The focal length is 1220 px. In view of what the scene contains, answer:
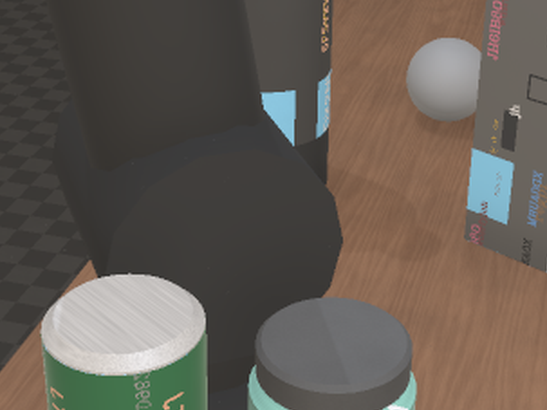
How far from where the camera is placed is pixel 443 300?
643mm

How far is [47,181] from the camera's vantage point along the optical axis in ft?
7.305

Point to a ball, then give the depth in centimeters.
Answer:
(445, 78), 79.3 centimeters

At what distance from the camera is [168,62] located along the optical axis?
440mm

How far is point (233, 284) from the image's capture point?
0.478 meters

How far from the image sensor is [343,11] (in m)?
1.007

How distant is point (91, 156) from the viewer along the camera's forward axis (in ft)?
1.579

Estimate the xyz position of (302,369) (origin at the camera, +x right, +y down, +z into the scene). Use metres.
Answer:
(0.010, 0.056, 0.420)

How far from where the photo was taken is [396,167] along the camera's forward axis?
771mm

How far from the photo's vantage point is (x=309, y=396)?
0.415 metres
